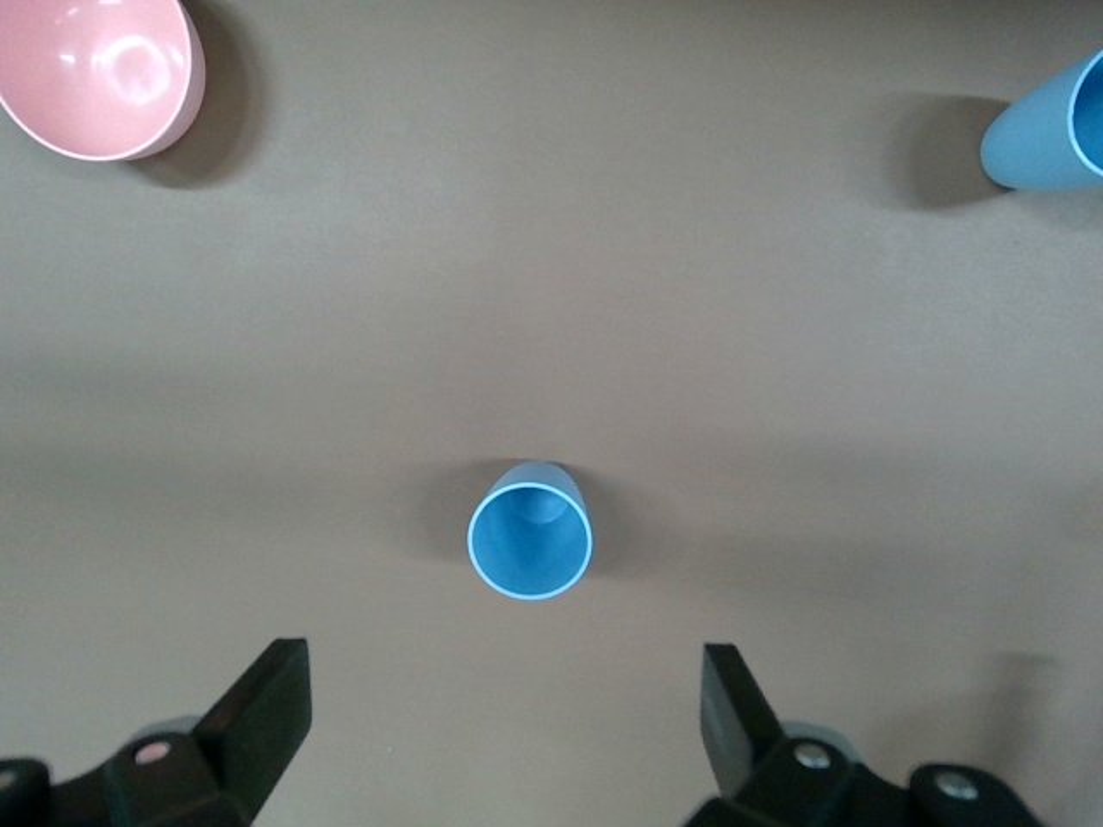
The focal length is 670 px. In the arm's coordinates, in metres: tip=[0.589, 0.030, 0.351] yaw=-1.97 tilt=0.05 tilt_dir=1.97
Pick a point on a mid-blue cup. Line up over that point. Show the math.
Mid-blue cup: pixel (529, 538)
Spot straight below the gripper: (554, 423)
Offset right in the picture ≈ -0.019 m
Offset up in the picture ≈ -0.085 m
Picture right, in the arm's axes = (cos(yaw), sin(yaw)) = (cos(-1.97), sin(-1.97)) = (-0.389, -0.921)
Picture up, in the arm's axes = (-sin(yaw), cos(yaw)) = (0.921, -0.389)
Move = offset right × picture right + offset up × picture up = -0.019 × (-0.389, -0.921) + (-0.085) × (0.921, -0.389) = (-0.071, 0.051) m
Target = tip + move = (0.589, 0.030) + (-0.071, 0.051) = (0.518, 0.081) m
Distance to move = √((-0.071)² + 0.051²) = 0.087 m
Lined up before the move (within 0.02 m)? 0.087 ≥ 0.02, so no
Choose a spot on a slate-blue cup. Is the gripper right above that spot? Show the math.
Slate-blue cup: pixel (1043, 145)
Spot straight below the gripper: (554, 423)
Offset right in the picture ≈ 0.297 m
Offset up in the picture ≈ 0.181 m
Picture right, in the arm's axes = (cos(yaw), sin(yaw)) = (cos(-1.97), sin(-1.97)) = (-0.389, -0.921)
Picture up, in the arm's axes = (-sin(yaw), cos(yaw)) = (0.921, -0.389)
Move = offset right × picture right + offset up × picture up = 0.297 × (-0.389, -0.921) + 0.181 × (0.921, -0.389) = (0.051, -0.344) m
Target = tip + move = (0.589, 0.030) + (0.051, -0.344) = (0.640, -0.314) m
Distance to move = √(0.051² + (-0.344)²) = 0.348 m
Lined up (within 0.02 m)? 0.348 ≥ 0.02, so no
